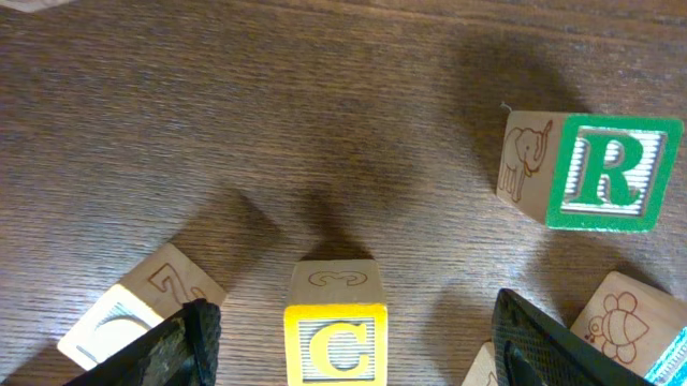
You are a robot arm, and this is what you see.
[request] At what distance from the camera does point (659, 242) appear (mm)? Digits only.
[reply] 126
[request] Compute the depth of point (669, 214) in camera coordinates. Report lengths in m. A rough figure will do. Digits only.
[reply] 0.12
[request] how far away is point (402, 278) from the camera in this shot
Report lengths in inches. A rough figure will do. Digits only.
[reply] 5
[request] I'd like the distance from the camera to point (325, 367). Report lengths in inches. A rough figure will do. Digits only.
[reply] 4
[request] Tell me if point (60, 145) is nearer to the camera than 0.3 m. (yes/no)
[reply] yes
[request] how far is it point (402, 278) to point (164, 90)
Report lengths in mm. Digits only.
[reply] 105
